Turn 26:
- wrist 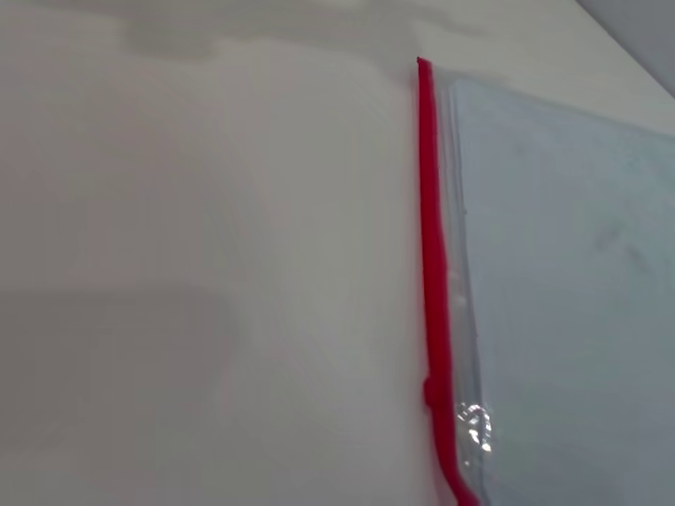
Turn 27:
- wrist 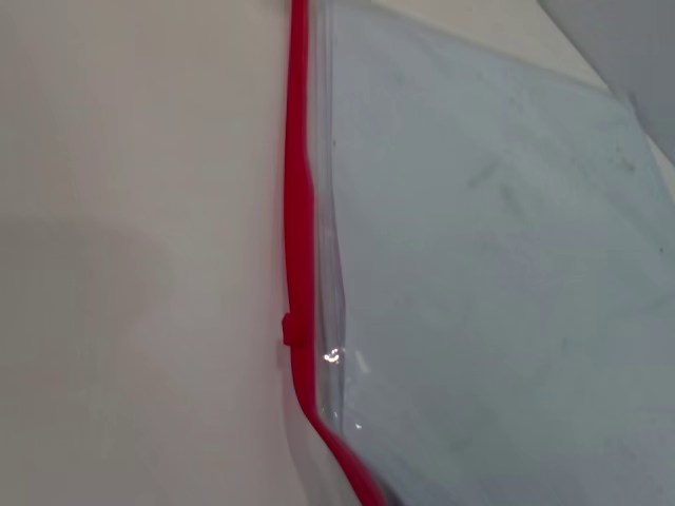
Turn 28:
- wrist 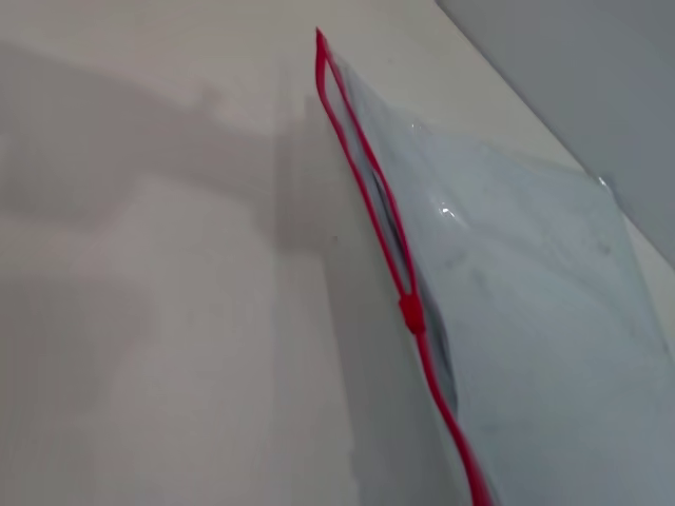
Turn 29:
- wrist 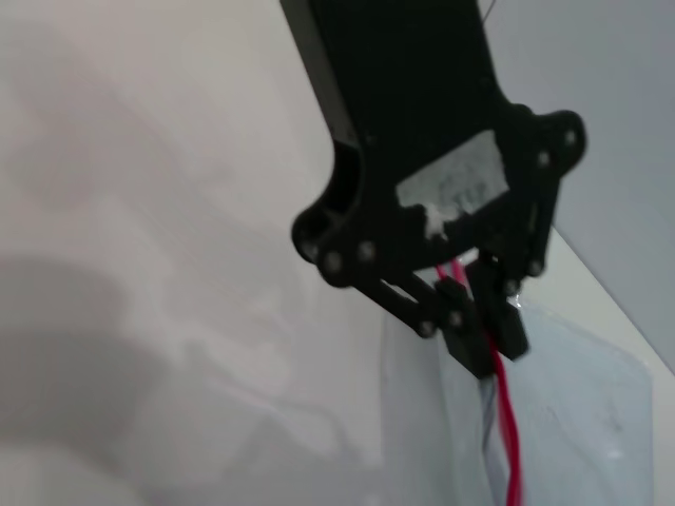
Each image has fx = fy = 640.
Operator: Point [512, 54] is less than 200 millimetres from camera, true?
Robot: no
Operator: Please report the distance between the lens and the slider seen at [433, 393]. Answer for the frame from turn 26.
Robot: From the look of it, the slider seen at [433, 393] is 244 millimetres from the camera.
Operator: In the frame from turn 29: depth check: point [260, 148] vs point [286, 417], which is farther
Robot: For point [260, 148] versus point [286, 417], the deeper object is point [260, 148].
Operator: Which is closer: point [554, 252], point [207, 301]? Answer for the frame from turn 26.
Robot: Point [554, 252] and point [207, 301] differ in depth, and the closer of them is point [207, 301].
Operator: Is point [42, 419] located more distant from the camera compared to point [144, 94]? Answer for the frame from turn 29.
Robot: no
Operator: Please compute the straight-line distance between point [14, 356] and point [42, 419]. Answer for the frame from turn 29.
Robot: The segment joining point [14, 356] and point [42, 419] has a length of 35 millimetres.
